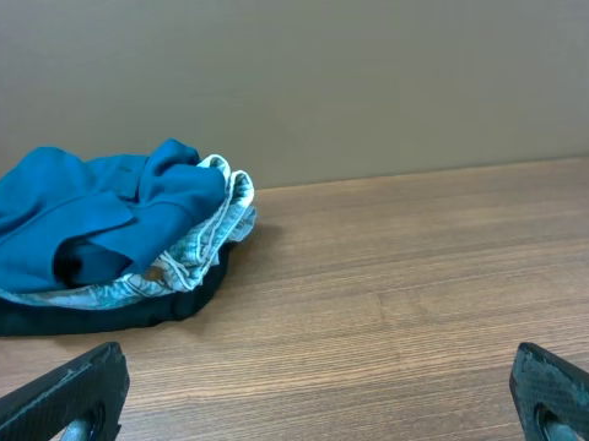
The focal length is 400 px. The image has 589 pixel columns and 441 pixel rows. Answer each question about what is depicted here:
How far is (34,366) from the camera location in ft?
1.141

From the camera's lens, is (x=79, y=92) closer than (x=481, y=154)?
Yes

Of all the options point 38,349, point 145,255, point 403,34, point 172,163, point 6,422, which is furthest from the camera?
point 403,34

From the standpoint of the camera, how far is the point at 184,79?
550 millimetres

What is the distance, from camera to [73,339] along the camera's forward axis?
371mm

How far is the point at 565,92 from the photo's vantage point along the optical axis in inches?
22.83

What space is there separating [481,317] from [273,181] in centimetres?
38.1

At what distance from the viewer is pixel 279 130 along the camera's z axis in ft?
1.934

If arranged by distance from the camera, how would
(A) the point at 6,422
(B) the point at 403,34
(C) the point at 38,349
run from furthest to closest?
(B) the point at 403,34 → (C) the point at 38,349 → (A) the point at 6,422

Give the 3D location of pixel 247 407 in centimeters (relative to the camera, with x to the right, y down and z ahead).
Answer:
(-3.4, 13.6, 29.0)

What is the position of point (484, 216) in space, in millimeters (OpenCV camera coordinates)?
(242, -5, 491)

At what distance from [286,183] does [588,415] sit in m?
0.578

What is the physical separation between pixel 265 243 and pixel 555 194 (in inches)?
15.86

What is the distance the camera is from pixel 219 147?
0.599 m

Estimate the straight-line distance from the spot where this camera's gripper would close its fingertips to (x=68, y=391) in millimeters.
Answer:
51

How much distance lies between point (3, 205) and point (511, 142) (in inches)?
26.38

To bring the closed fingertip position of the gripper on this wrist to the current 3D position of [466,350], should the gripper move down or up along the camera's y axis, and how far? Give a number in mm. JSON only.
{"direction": "down", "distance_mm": 72}

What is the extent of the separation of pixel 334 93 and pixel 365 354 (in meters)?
0.381

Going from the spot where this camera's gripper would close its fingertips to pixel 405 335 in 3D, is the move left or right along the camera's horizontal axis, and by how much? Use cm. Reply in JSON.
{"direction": "right", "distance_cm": 8.9}

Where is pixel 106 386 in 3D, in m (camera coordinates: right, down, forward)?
(-0.041, 0.036, 0.089)

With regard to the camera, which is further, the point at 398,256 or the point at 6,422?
the point at 398,256

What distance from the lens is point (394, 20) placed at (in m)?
0.522

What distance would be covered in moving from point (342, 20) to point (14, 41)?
0.416 meters

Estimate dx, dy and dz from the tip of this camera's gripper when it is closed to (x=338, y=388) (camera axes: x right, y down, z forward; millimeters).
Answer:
(27, 92, 199)

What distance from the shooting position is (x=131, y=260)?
0.339 meters

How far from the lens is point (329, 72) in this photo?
55.3 cm

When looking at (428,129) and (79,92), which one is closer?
(79,92)
